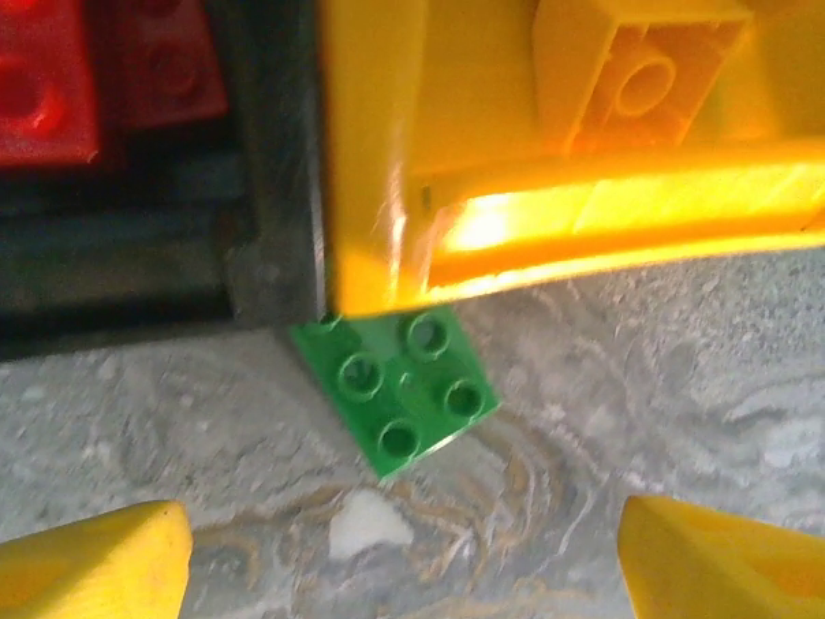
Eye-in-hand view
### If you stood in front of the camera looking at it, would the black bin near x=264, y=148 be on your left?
no

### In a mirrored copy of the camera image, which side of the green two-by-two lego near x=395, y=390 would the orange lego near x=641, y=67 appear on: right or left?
left

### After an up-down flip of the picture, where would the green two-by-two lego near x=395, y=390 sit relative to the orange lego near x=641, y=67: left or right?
left

